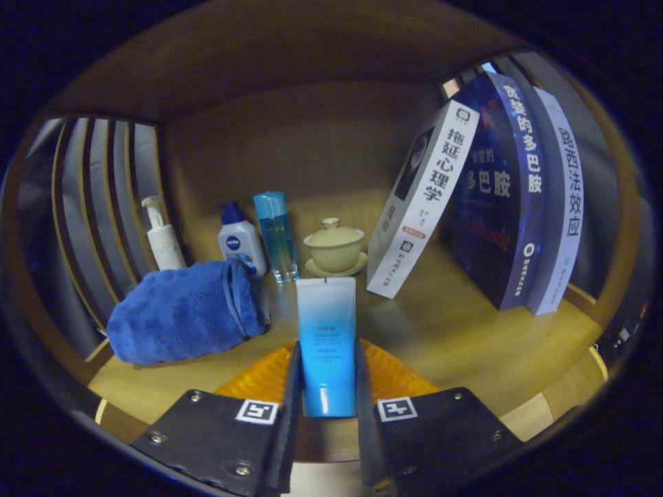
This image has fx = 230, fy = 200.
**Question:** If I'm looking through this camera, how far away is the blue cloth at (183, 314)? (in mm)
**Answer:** 160

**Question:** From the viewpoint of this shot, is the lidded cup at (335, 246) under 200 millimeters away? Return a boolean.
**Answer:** false

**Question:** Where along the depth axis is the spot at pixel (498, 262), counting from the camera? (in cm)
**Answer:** 19.3

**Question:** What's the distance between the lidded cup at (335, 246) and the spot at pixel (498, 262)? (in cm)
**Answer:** 19.8

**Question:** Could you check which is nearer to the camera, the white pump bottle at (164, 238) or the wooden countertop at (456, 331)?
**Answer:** wooden countertop

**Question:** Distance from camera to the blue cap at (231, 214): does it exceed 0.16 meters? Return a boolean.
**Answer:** true

